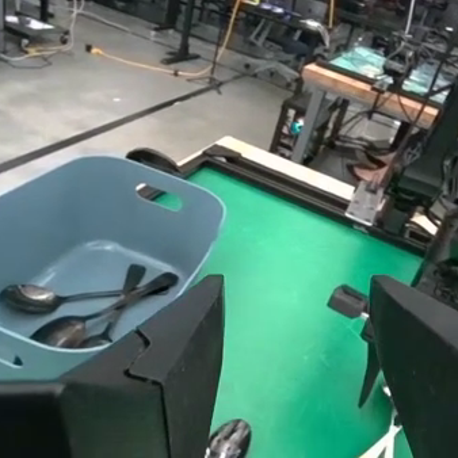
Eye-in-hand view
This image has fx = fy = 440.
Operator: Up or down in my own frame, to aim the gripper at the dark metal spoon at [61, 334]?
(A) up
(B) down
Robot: B
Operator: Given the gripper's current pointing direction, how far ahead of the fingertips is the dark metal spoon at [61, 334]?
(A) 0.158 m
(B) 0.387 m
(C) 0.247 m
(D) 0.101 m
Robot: C
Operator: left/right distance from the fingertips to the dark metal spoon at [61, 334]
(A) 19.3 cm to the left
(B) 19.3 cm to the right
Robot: A
